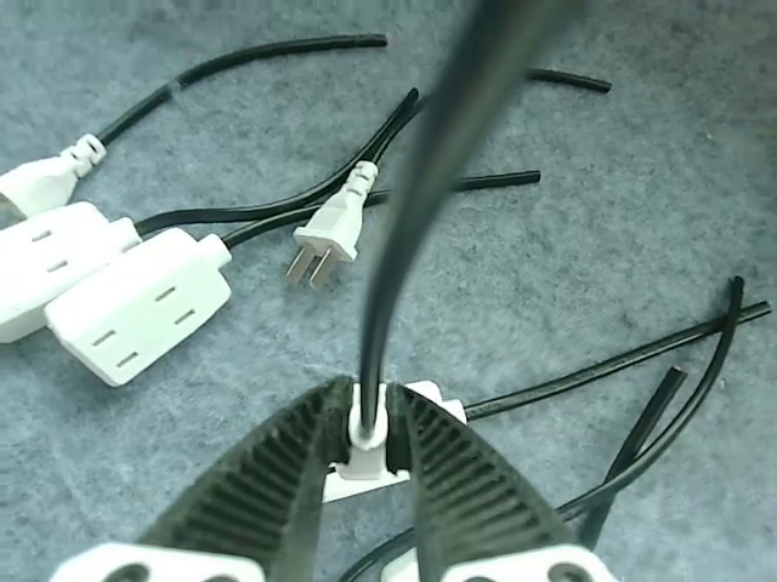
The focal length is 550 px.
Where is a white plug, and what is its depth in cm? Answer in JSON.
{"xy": [128, 314], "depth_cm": 16.5}
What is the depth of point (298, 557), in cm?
8.1
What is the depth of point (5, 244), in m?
0.176
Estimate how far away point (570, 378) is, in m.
0.198
